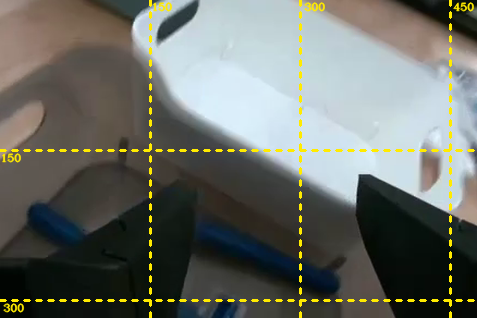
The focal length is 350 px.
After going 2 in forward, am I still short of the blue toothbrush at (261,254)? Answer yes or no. yes
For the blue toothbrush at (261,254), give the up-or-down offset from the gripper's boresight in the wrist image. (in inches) 3.2 in down
